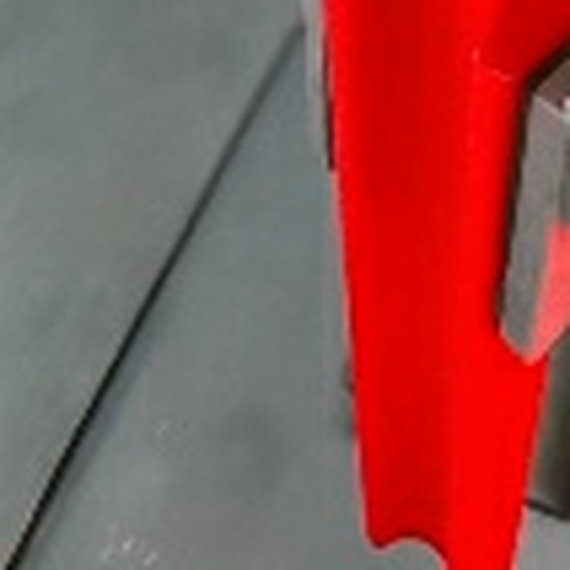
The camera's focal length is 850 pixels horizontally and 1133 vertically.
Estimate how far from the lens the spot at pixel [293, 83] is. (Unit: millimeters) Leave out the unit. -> 528
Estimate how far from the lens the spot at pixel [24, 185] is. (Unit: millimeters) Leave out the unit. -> 419
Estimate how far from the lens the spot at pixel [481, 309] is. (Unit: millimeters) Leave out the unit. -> 144
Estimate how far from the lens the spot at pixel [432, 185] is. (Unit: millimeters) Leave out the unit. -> 154
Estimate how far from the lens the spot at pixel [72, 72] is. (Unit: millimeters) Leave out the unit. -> 449
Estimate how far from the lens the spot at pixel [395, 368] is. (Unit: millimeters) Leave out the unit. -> 187
